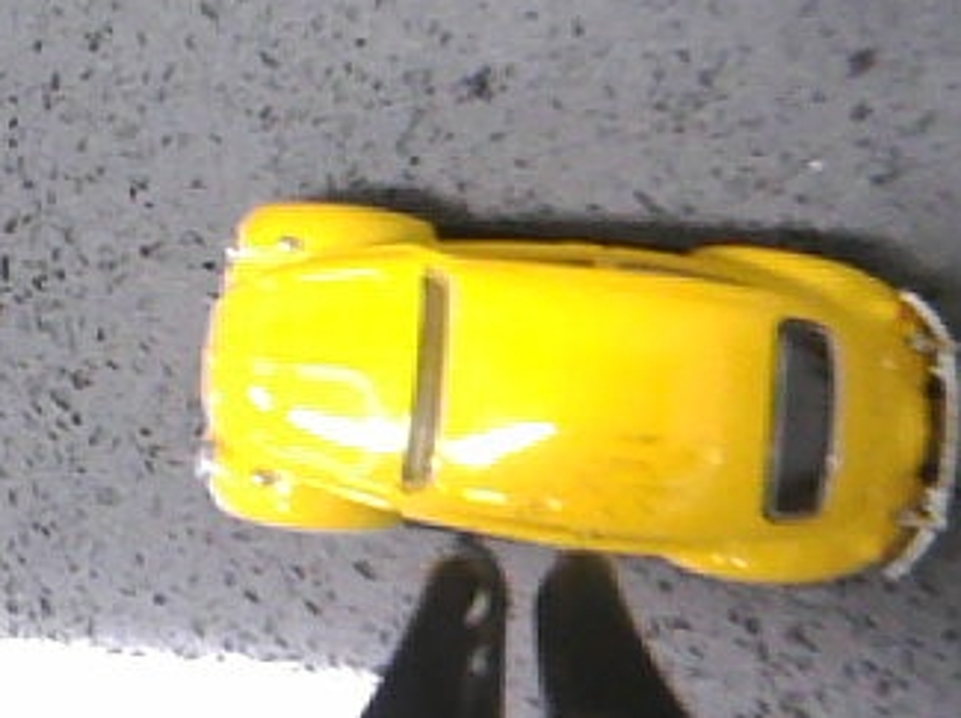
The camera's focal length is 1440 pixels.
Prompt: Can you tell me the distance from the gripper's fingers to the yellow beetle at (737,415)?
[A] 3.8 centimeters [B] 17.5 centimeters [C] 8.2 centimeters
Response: C

